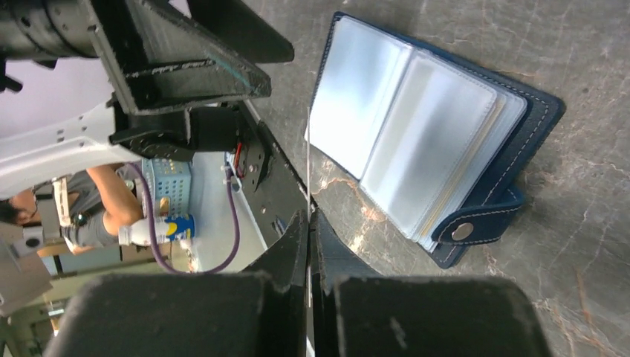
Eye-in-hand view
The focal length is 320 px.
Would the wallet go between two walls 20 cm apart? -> yes
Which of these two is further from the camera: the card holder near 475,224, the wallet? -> I think the wallet.
